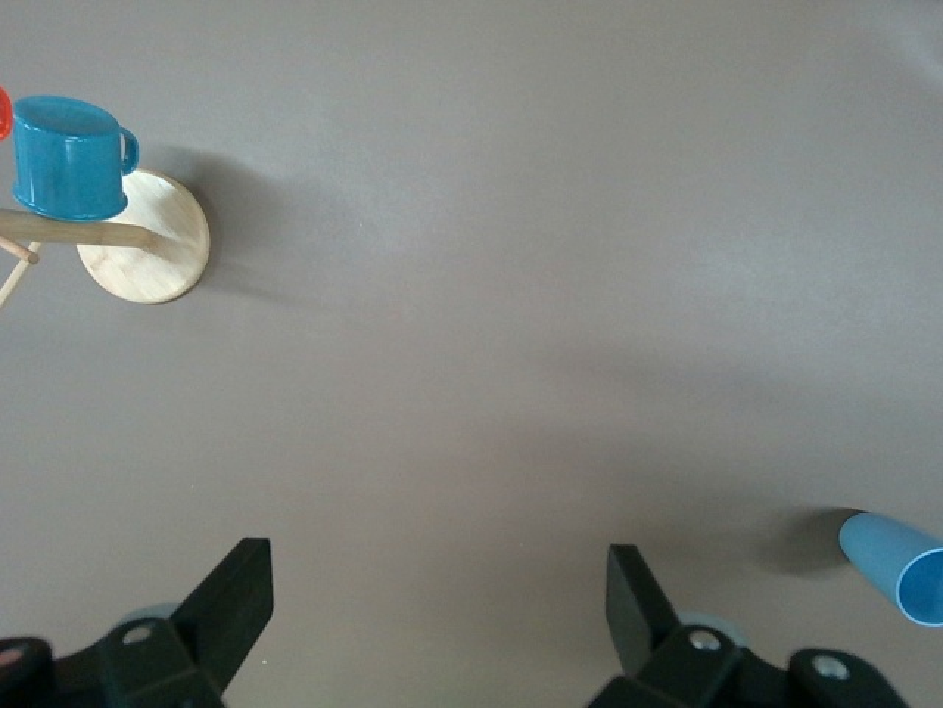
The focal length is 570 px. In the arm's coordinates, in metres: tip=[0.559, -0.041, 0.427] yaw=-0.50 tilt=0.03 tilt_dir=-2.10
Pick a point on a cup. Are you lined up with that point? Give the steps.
Cup: pixel (74, 161)
Going straight down, the gripper lands at: (467, 372)
Offset right in the image ~ -0.281 m
Offset up in the image ~ 0.184 m
Image right, in the arm's axes = (cos(yaw), sin(yaw)) = (cos(-0.50), sin(-0.50)) = (0.878, -0.479)
Image up, in the arm's axes = (-sin(yaw), cos(yaw)) = (0.479, 0.878)
Move = offset right * image right + offset up * image up = -0.281 * (0.878, -0.479) + 0.184 * (0.479, 0.878) = (-0.159, 0.296) m
Goal = tip + move = (0.559, -0.041) + (-0.159, 0.296) = (0.400, 0.255) m
Length of the move = sqrt((-0.159)**2 + 0.296**2) = 0.336 m
Lined up (within 0.02 m)? 0.336 >= 0.02, so no
